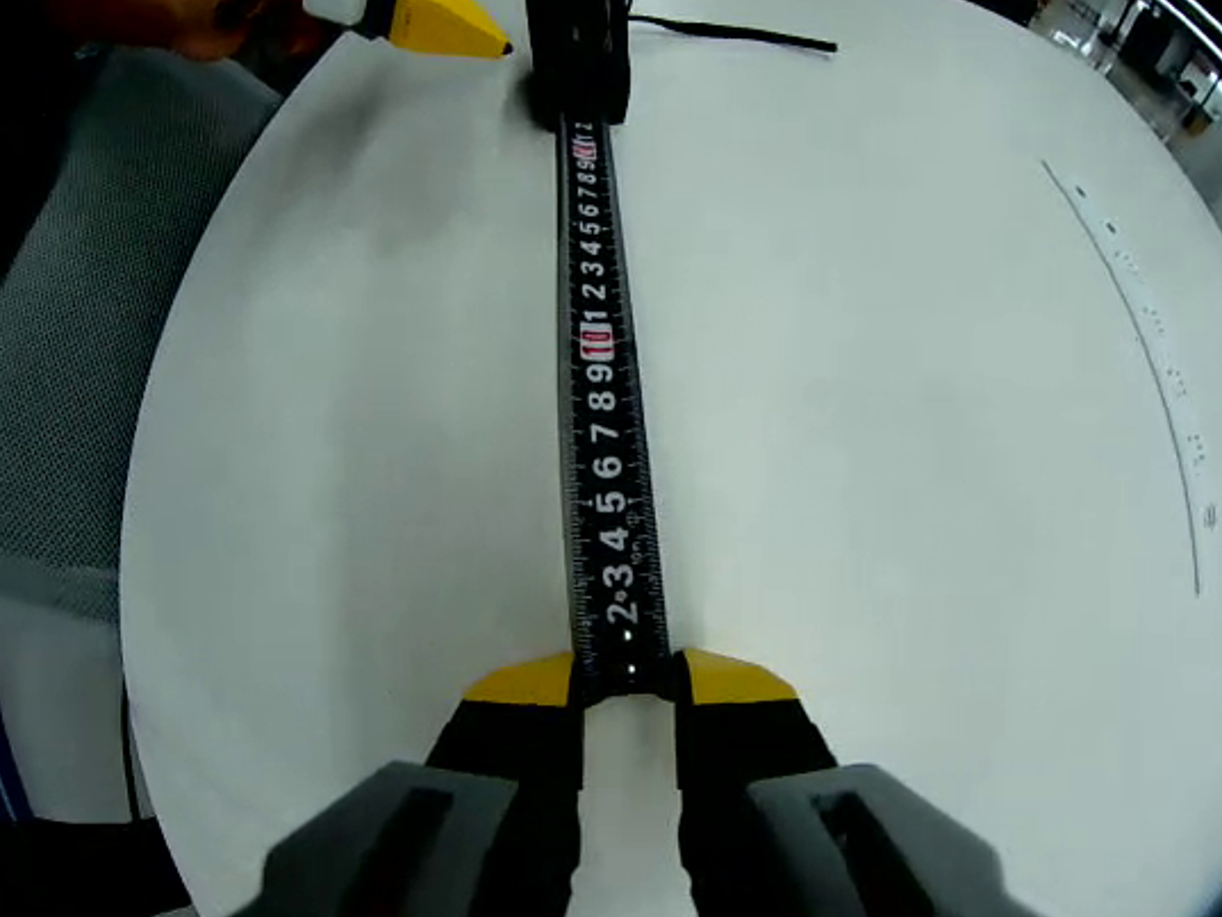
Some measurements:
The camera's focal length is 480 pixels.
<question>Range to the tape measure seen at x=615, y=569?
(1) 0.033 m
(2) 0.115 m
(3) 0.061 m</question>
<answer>2</answer>
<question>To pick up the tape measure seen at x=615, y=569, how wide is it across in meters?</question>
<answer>0.022 m</answer>
